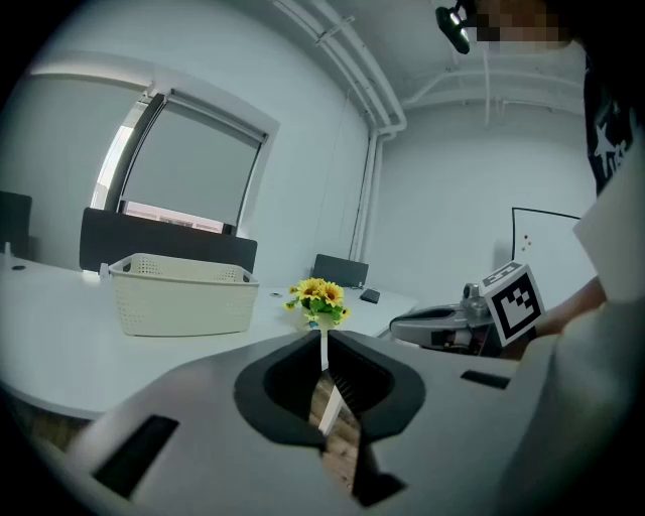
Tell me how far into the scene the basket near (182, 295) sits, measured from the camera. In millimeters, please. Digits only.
246

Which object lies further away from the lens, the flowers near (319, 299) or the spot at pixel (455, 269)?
spot at pixel (455, 269)

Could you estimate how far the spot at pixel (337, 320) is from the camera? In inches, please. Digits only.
16.3

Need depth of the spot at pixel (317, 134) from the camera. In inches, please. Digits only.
39.4

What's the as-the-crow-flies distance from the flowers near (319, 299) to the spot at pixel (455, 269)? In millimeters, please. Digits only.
1504

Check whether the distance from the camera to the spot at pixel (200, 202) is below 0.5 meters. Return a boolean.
False

